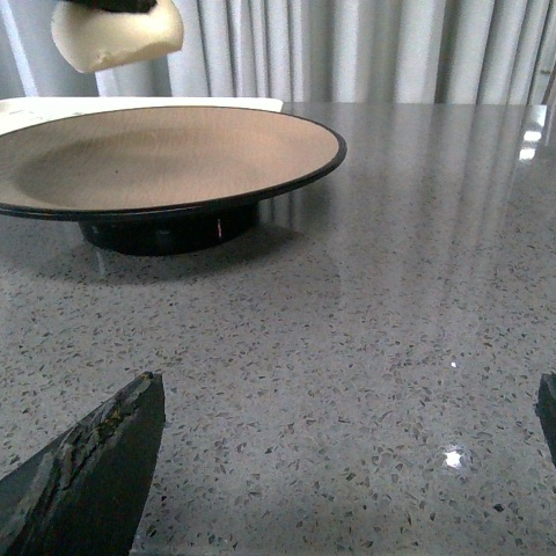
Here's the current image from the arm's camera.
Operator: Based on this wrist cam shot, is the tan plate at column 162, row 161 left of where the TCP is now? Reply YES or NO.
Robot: YES
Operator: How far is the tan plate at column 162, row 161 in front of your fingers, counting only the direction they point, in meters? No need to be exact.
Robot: 0.25 meters
